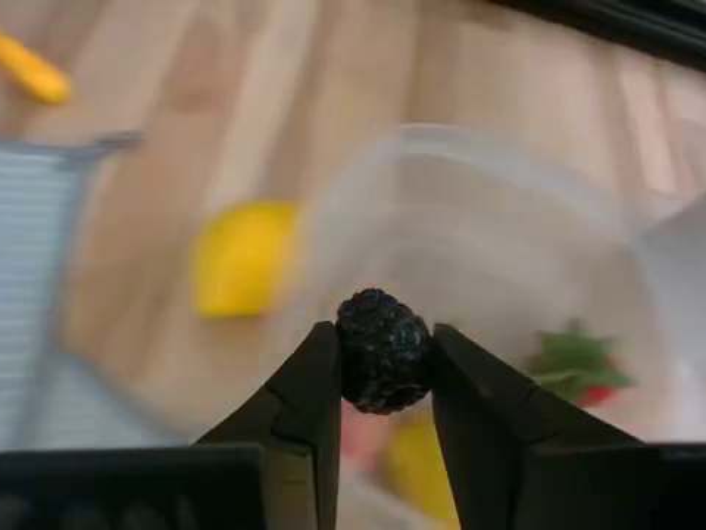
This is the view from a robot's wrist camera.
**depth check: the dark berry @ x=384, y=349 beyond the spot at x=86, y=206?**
No

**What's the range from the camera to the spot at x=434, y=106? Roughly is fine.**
30 cm

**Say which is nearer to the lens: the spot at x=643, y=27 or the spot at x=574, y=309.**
The spot at x=574, y=309

